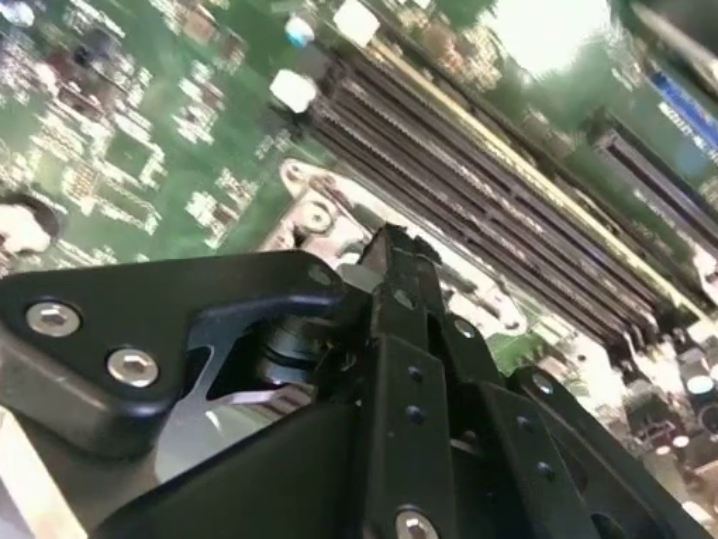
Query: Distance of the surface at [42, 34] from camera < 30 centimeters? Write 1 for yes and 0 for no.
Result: 1
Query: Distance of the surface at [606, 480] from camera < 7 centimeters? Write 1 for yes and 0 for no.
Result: 0
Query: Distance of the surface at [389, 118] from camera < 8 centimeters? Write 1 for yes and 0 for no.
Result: 0
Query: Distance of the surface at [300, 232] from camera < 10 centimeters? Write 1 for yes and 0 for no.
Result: 0
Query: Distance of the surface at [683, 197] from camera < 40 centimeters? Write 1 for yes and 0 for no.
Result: 1
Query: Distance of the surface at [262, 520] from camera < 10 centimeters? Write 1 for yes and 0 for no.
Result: 1
